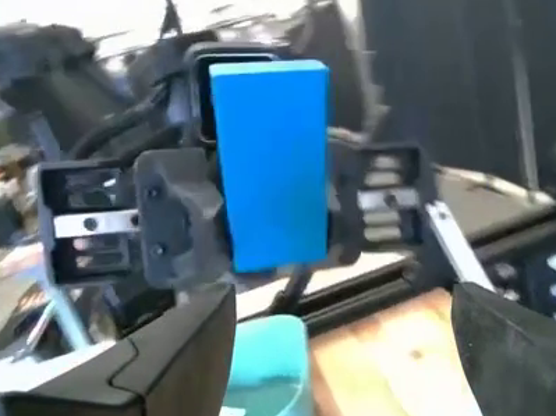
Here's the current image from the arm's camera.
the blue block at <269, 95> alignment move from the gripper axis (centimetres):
left 2.1, then up 4.7
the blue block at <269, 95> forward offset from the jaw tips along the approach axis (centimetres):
3.0
